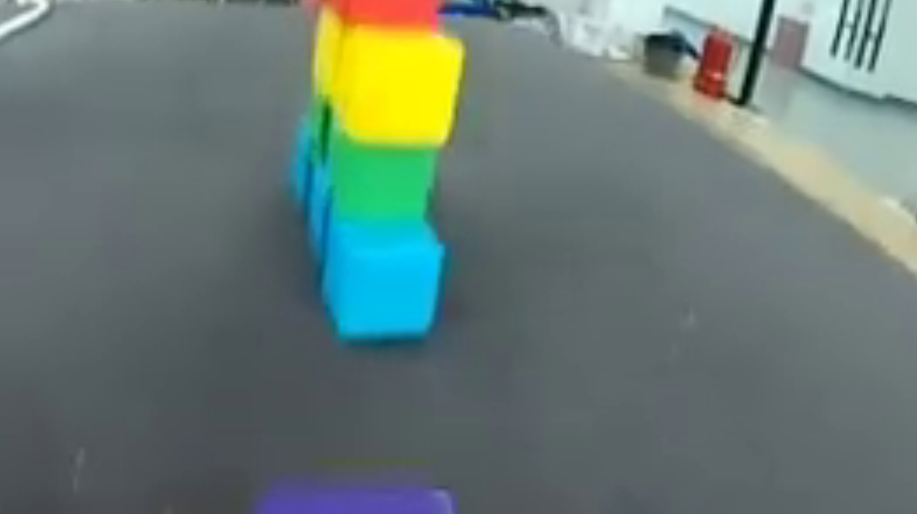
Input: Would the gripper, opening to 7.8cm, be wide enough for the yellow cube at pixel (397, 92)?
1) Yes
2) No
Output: 1
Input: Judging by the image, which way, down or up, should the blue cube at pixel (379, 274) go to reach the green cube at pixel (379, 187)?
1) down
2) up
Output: 2
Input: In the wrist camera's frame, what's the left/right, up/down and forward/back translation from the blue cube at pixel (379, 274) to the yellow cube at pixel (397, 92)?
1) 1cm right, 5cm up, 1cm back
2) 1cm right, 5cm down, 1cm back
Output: 1
